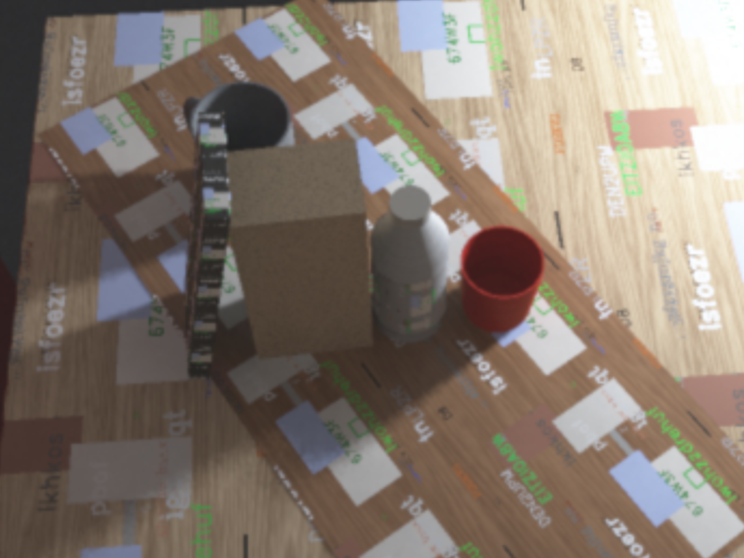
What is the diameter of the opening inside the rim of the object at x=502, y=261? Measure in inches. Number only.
2.5

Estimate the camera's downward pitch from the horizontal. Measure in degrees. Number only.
60

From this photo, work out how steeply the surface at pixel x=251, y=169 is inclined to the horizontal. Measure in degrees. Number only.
0

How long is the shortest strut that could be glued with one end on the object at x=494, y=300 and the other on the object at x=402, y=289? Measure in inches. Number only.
0.4

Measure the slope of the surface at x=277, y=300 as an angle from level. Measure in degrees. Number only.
90

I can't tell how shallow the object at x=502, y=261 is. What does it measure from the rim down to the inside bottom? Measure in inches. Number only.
2.6

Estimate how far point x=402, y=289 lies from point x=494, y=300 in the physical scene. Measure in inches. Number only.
3.0

